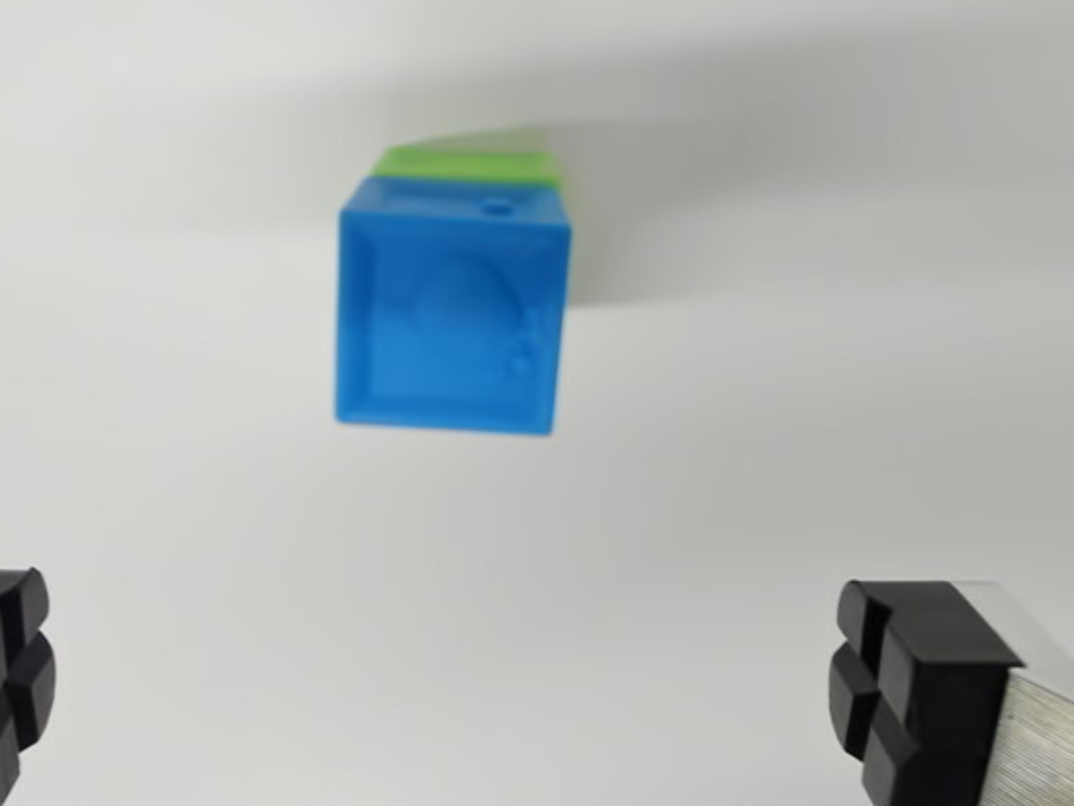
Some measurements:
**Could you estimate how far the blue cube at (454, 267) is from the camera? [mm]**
232

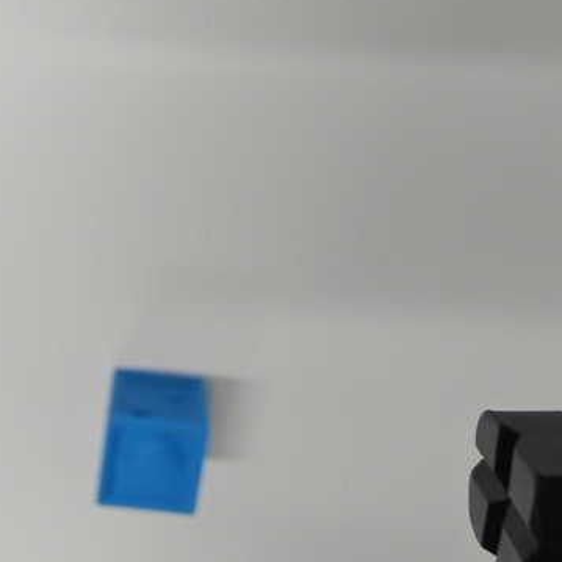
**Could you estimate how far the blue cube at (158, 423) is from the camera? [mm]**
411

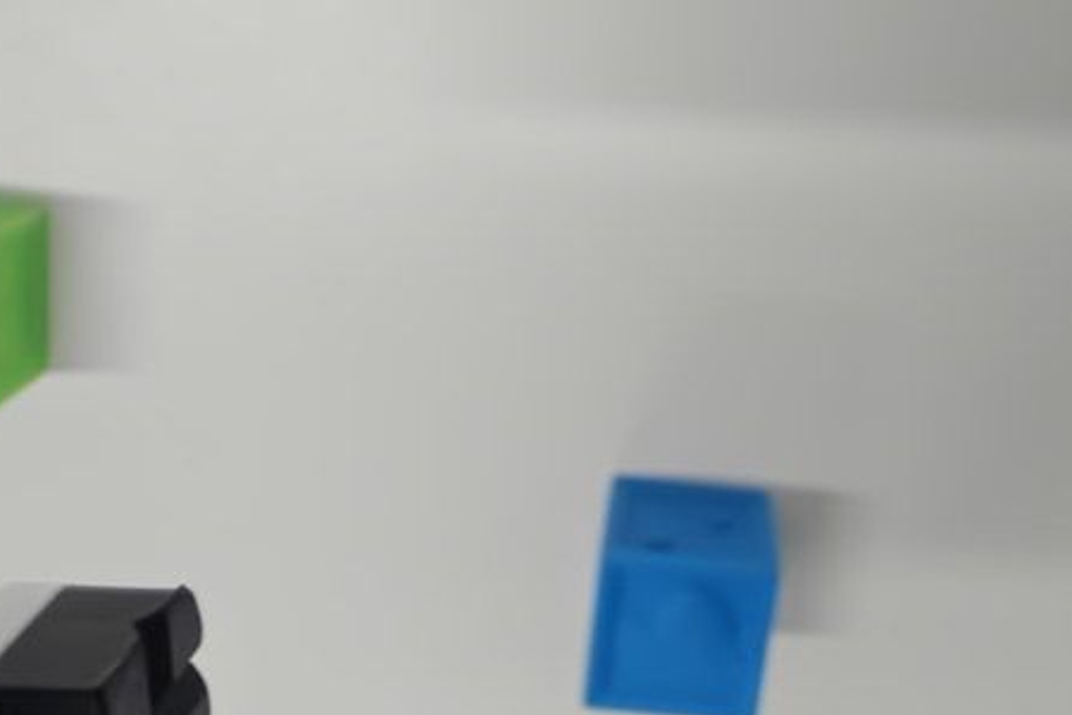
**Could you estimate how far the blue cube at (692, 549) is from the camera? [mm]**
359

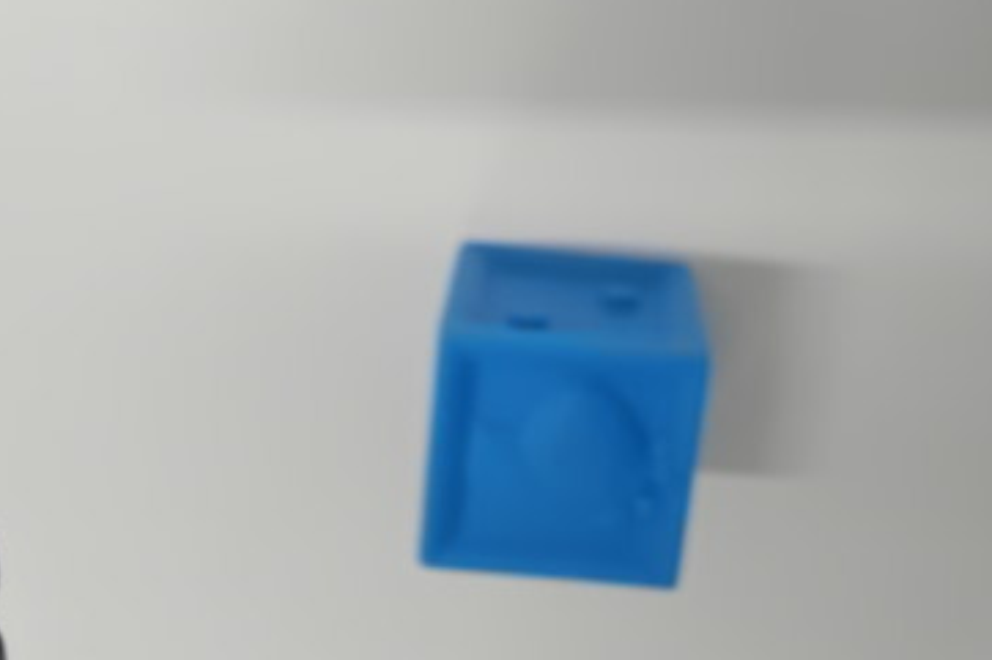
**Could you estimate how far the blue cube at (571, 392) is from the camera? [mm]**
270

